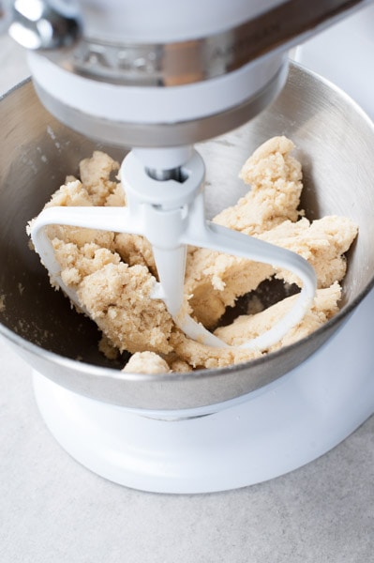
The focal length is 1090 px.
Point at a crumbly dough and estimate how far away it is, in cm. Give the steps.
Location: (207, 275)
Endpoints: (67, 283), (353, 238)
Apparent size = sqrt((353 - 67)**2 + (283 - 238)**2) = 290 px
Physical size ~ 14.0 cm
Depth = focal length * physical size / apparent size = 1090 * 14.0 / 290 = 52.6 cm
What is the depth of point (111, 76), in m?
0.343
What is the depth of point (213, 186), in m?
0.581
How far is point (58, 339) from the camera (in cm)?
53.6
